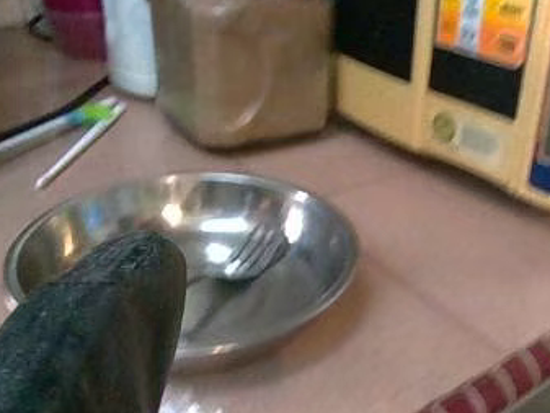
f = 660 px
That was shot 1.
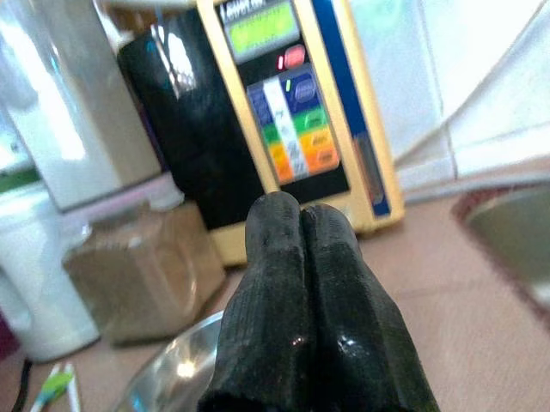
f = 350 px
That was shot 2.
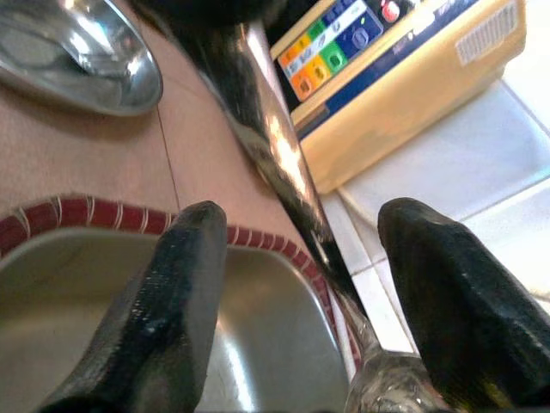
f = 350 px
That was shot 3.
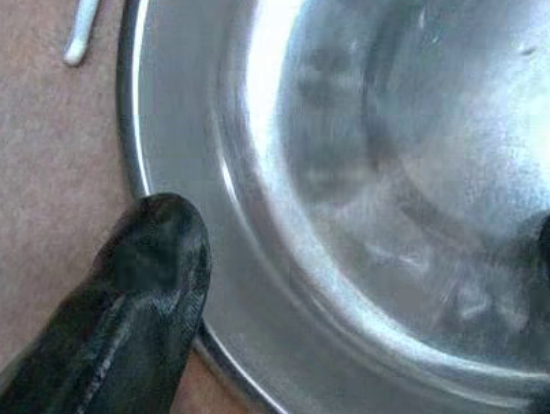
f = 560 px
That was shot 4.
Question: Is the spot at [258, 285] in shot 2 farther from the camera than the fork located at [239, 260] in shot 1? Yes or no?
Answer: No.

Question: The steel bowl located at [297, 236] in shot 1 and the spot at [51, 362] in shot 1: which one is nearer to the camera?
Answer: The spot at [51, 362] in shot 1.

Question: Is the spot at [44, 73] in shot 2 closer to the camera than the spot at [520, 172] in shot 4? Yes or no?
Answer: No.

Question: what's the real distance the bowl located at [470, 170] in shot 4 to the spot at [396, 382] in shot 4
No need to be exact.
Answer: About 2 inches.

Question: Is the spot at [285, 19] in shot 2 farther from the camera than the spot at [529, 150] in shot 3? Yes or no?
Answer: No.

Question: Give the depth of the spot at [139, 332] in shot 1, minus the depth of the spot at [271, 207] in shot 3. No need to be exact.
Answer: -12 inches.

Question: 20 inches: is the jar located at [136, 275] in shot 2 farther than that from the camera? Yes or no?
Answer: No.

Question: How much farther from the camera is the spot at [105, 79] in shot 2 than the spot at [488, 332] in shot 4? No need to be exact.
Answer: 9 inches.

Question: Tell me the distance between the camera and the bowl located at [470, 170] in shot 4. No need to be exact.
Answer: About 4 inches.

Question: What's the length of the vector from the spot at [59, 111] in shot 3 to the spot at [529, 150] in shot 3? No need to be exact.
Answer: About 18 inches.

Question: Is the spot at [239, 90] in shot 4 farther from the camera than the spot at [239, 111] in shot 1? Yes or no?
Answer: No.

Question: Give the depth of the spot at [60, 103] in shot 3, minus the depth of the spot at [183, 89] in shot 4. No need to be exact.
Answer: 4 inches.

